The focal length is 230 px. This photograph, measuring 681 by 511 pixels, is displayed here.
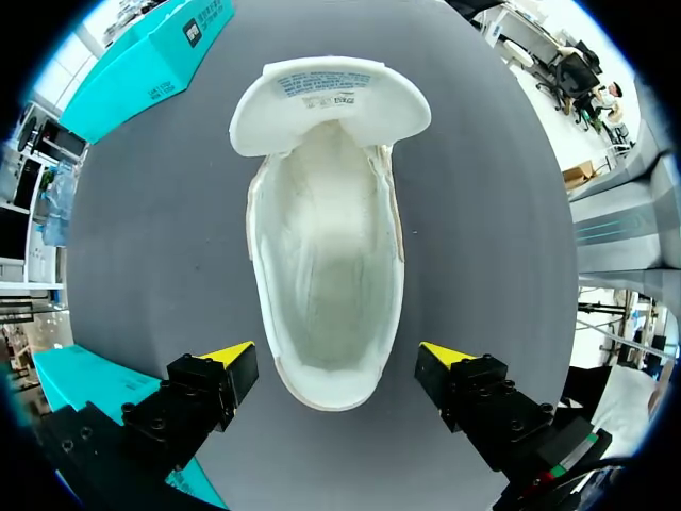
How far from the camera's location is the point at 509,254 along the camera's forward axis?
8.59 inches

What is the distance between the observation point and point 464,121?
22.8 centimetres

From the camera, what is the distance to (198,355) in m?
0.195

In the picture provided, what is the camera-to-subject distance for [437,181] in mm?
219

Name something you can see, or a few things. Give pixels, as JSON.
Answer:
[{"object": "tongue", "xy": [331, 101]}]

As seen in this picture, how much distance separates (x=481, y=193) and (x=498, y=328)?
0.537 ft

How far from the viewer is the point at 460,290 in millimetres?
212

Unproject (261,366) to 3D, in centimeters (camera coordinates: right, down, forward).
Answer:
(-7.7, 10.6, 19.8)

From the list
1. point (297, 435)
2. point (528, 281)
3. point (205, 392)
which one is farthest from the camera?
point (528, 281)

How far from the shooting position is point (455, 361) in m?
0.075

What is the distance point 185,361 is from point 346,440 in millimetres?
222

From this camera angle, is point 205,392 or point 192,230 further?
point 192,230

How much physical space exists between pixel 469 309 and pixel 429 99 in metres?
0.272

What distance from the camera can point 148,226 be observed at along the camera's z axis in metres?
0.201

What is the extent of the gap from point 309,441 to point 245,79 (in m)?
0.474

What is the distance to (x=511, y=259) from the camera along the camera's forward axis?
8.58 inches

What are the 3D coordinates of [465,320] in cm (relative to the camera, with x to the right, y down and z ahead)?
(13.8, 6.5, 21.0)

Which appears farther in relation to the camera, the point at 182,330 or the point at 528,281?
the point at 528,281
